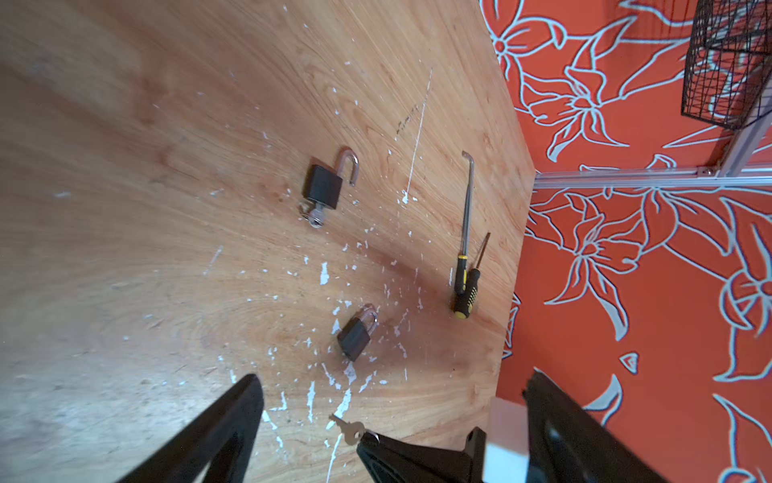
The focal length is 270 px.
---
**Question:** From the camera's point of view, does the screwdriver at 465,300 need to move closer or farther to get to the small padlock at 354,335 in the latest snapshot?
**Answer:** Closer

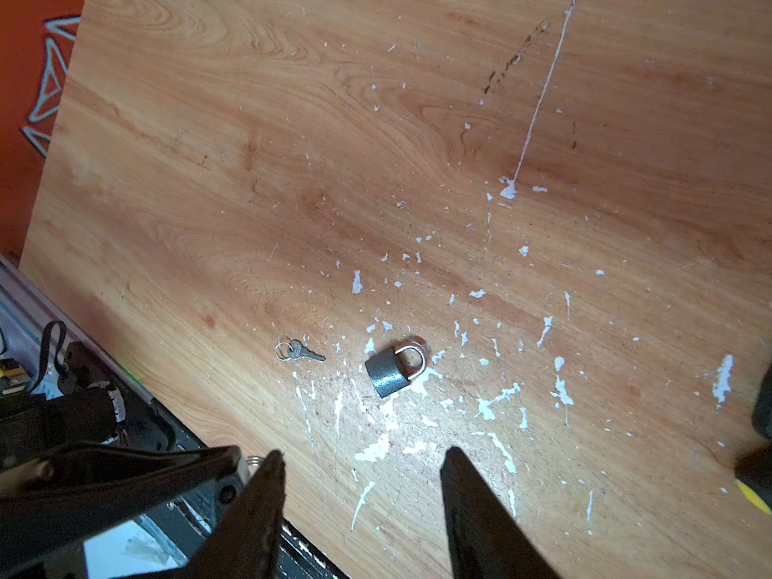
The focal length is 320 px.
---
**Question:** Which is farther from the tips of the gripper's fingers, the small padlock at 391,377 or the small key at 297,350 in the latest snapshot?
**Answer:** The small key

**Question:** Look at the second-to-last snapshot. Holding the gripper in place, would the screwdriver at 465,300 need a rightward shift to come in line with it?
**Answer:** Nope

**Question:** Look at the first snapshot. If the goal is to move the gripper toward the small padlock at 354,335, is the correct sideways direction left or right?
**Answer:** Left

